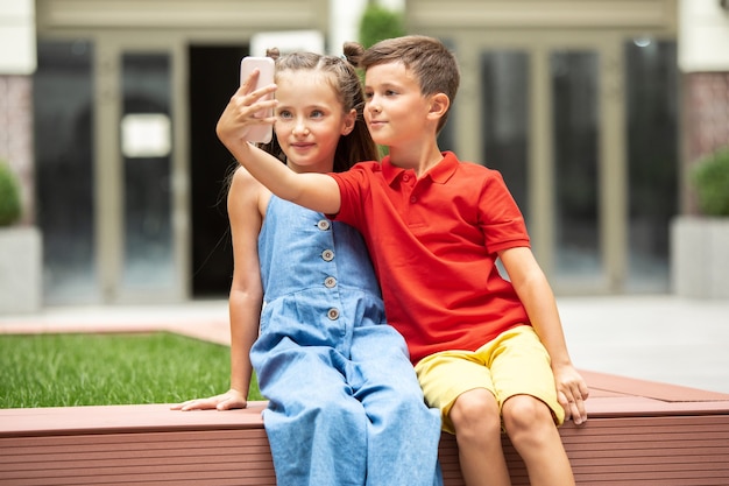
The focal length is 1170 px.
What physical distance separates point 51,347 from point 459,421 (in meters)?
4.28

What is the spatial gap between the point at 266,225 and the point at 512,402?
900 mm

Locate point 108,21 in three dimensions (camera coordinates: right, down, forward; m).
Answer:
(-2.59, -2.24, 11.89)

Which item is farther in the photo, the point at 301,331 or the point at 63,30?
the point at 63,30

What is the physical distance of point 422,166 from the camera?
330 centimetres

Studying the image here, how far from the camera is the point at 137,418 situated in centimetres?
296

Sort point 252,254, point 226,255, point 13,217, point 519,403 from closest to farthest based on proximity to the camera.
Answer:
point 519,403 < point 252,254 < point 13,217 < point 226,255

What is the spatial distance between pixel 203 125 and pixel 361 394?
11224 millimetres

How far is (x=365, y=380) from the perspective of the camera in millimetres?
2988

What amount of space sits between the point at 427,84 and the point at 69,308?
9076mm

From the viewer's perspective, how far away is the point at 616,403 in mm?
3246

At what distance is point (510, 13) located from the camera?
40.8ft

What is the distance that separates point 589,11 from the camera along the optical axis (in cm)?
1255

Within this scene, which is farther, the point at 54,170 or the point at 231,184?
the point at 54,170

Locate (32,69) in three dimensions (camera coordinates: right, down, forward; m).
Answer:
(-3.26, -1.70, 11.51)

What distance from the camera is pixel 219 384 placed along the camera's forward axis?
4.95 metres

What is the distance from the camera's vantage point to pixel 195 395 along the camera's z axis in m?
4.49

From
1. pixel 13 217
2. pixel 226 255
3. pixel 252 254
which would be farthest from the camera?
pixel 226 255

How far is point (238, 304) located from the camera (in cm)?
330

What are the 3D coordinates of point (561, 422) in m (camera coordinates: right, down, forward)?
(0.49, 0.45, 2.92)

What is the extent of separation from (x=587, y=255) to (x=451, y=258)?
9743mm

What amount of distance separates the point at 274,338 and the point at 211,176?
11.0 metres
